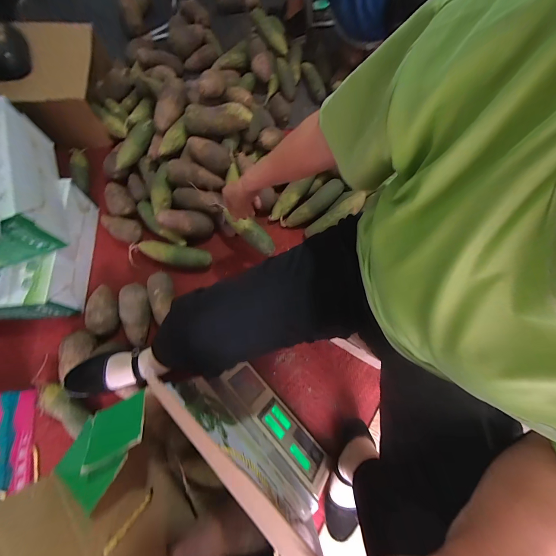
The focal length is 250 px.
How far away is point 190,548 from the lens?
14.48 inches

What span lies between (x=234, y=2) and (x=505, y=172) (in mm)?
1538

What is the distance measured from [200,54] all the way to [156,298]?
39.49 inches

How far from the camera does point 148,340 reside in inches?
25.84

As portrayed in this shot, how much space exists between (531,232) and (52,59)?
1.432 m

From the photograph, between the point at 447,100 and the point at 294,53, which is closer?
the point at 447,100

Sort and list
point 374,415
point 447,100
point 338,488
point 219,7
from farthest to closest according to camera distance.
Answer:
point 219,7
point 374,415
point 338,488
point 447,100

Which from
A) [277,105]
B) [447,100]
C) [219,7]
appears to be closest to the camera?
[447,100]

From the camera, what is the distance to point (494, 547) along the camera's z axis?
0.212 m

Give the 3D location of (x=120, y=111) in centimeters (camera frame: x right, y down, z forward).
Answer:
(-56.5, -59.7, 91.0)

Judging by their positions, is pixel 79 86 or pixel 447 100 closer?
pixel 447 100

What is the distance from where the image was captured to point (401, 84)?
19.1 cm

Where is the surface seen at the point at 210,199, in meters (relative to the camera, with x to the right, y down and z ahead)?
(-0.189, -0.219, 0.710)

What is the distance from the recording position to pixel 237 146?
31.33 inches

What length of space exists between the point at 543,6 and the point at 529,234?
11.6cm

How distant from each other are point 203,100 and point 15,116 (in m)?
0.460

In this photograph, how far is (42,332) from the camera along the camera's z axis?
0.687m

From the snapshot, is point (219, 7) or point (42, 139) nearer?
point (42, 139)

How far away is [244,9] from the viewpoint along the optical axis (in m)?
1.161

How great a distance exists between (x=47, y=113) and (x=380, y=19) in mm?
1049

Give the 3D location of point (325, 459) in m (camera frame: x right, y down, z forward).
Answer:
(0.110, 0.423, 0.594)

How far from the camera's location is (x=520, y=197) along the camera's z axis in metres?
0.156

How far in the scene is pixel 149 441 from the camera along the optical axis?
0.497 m
